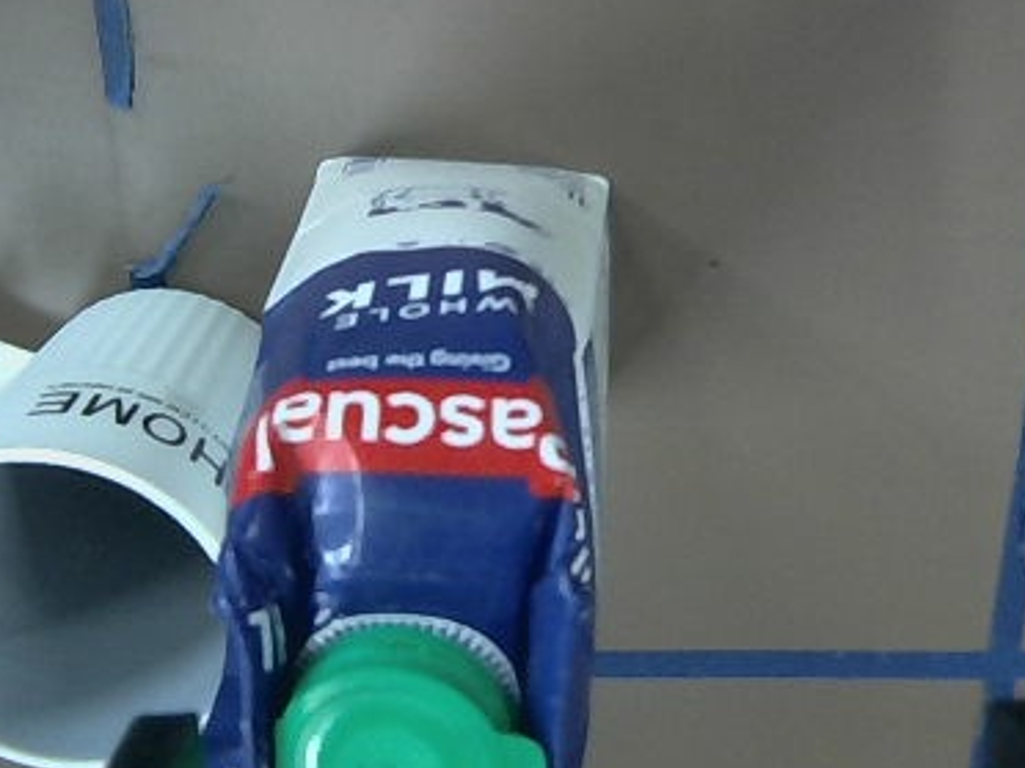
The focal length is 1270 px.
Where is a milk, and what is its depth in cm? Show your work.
Pixel: (425, 441)
Opposite edges: (220, 538), (596, 566)
Span in pixels = √((596 - 220)² + (566 - 538)²) = 377 px
True span ≈ 5.0 cm
Distance = focal length · true span / span in pixels = 1270 · 5.0 / 377 = 16.8 cm
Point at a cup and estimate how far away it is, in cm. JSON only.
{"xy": [48, 576], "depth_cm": 32.8}
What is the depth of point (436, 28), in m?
0.317
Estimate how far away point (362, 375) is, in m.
0.182
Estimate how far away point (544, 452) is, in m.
0.173
